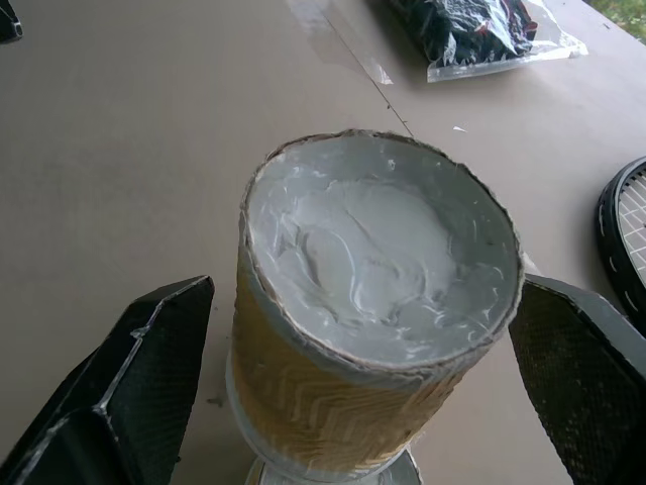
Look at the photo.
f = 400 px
<question>Depth estimate for the surface at 545,304, please. (Unit: cm)</question>
<answer>7.9</answer>
<question>Which is the closer of the two, the surface at 562,126 or the surface at 567,460?</question>
<answer>surface at 567,460</answer>
<question>How far is it from the surface at 567,460 over to the surface at 173,338 (cm)?</question>
<answer>7.8</answer>
<question>Given 3 centimetres, is the surface at 173,338 nearer the camera than that?</question>
<answer>No.</answer>
<question>How far does the camera sit from the surface at 321,388 (cm)?</question>
<answer>6.9</answer>
<question>When you look at this photo, can you tell me which of the two, the surface at 401,366 or the surface at 468,126, is positioned farther away from the camera that took it?</question>
<answer>surface at 468,126</answer>
